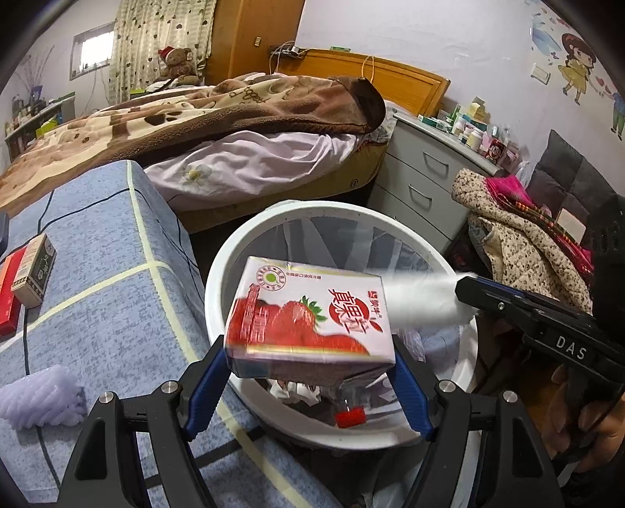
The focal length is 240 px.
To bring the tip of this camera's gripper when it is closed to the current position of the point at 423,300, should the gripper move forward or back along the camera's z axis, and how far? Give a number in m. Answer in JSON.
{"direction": "forward", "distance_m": 0.040}

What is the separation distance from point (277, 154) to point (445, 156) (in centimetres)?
52.0

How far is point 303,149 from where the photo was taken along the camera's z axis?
587 mm

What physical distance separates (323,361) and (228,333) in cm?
3.9

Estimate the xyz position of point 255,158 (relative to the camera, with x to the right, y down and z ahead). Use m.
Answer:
(-0.130, -0.273, 0.515)

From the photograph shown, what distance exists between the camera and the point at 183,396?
66mm

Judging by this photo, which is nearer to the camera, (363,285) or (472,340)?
(363,285)

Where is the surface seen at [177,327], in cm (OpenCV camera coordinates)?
(-9.1, 3.6, 14.4)

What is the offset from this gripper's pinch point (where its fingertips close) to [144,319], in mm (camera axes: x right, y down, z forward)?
(-118, -2, 9)

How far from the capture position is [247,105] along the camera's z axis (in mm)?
516

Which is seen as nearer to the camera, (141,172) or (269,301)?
(269,301)

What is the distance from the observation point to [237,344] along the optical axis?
8.7 cm

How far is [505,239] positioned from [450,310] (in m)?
0.381

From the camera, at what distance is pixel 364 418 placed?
20.2cm

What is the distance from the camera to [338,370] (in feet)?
0.305

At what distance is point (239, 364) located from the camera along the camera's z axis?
0.286 feet

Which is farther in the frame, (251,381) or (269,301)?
(251,381)

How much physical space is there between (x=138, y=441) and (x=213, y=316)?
0.330 ft

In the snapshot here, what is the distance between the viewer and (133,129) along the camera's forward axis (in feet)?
1.710

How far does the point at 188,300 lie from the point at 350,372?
0.148 m

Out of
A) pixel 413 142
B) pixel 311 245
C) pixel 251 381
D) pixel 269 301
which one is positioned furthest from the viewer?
pixel 413 142

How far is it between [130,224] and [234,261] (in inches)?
5.07

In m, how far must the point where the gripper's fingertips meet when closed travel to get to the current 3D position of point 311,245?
0.166

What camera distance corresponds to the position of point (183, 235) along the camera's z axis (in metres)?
0.422

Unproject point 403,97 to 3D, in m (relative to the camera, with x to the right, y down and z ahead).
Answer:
(0.465, -0.881, 0.894)

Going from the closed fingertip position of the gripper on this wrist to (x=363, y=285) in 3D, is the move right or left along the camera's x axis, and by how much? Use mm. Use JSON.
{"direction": "right", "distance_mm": 27}

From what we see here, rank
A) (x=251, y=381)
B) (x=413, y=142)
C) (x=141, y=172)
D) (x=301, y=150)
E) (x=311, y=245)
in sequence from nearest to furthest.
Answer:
(x=251, y=381), (x=311, y=245), (x=141, y=172), (x=301, y=150), (x=413, y=142)
